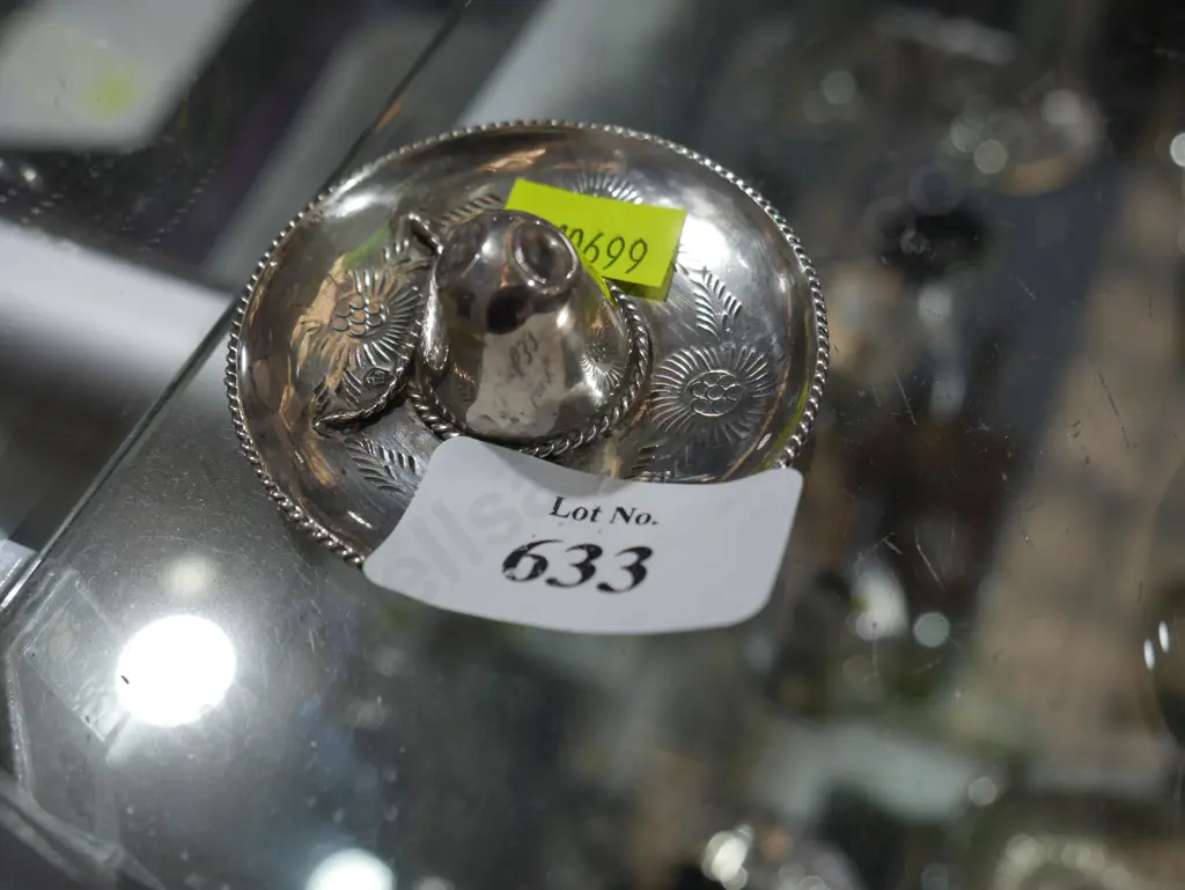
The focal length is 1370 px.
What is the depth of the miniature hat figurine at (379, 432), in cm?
16.8
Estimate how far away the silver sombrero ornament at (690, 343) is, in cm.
16.8
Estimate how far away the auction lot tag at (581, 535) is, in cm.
15.7
